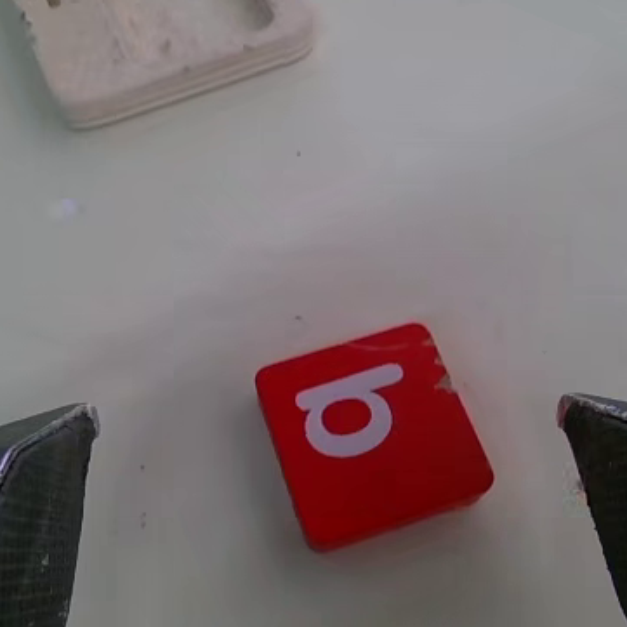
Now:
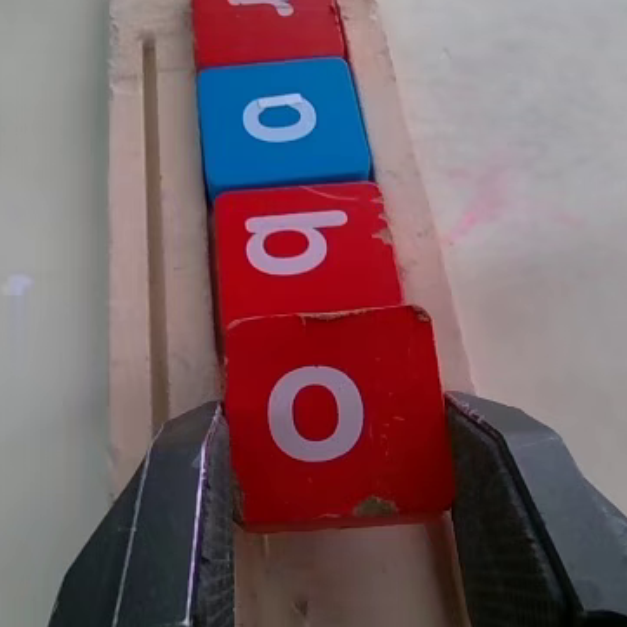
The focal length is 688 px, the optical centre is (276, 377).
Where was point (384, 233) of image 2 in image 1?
moved
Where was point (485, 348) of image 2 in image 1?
out of view
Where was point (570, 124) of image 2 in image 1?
out of view
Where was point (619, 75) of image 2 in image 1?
out of view
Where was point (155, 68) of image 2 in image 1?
out of view
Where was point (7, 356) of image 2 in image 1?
out of view
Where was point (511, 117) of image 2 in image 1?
out of view
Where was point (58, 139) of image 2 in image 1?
out of view
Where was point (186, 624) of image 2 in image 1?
on the gripper
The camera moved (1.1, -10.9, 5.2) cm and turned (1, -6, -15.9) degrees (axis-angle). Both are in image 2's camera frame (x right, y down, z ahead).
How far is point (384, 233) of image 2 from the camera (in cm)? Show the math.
Same point in image 1: it moved, so can't triangulate
Depth by eye: about 12.4 cm
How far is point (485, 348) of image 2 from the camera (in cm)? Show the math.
Same point in image 1: out of view, so can't triangulate
Depth by eye: about 12.6 cm
